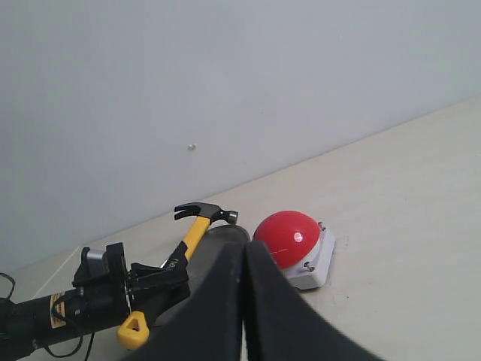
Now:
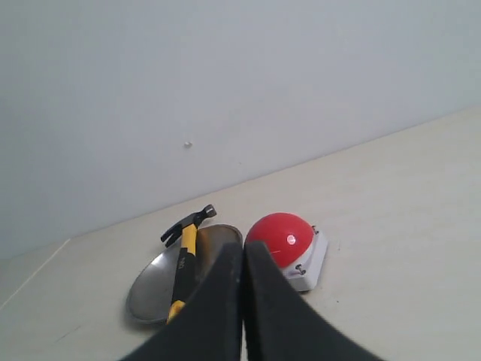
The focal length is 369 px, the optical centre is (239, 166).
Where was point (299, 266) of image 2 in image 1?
[307, 264]
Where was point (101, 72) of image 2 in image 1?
[102, 78]
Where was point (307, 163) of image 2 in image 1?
[311, 160]
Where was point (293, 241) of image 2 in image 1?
[300, 239]
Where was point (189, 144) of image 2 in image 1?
[193, 146]
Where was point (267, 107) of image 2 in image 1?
[269, 105]
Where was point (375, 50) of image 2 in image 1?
[375, 43]
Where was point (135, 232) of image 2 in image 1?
[143, 236]
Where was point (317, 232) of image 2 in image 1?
[324, 228]
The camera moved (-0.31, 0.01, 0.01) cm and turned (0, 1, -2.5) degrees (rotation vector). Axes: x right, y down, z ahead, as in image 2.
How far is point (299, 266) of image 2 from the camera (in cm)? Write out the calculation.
In image 1: (307, 264)
Lens distortion: small
Without the rotation = (307, 264) rotated by (0, -1, 2.5) degrees = (296, 266)
Shift in x = 296 - 299 = -3 px, too small to triangulate
Depth by eye ~ 41.5 cm
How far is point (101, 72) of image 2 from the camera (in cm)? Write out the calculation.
In image 1: (102, 78)
Lens distortion: small
Without the rotation = (102, 78) rotated by (0, -1, 2.5) degrees = (99, 71)
Shift in x = 99 - 101 = -2 px, too small to triangulate
Depth by eye ~ 70.4 cm
